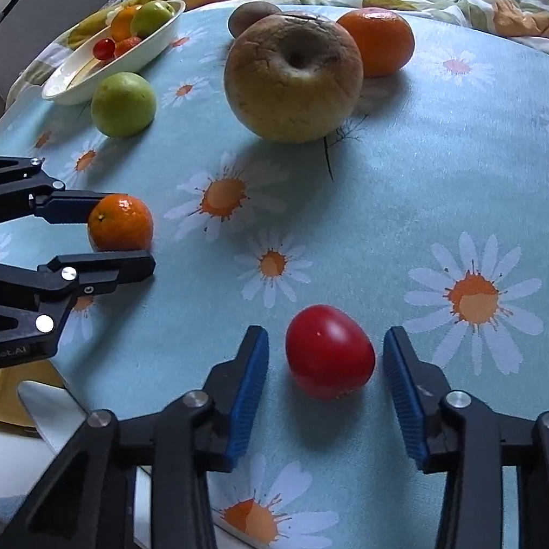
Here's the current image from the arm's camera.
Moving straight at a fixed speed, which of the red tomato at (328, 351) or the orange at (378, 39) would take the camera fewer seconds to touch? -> the red tomato
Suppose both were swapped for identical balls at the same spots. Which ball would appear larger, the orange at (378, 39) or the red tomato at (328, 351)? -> the red tomato
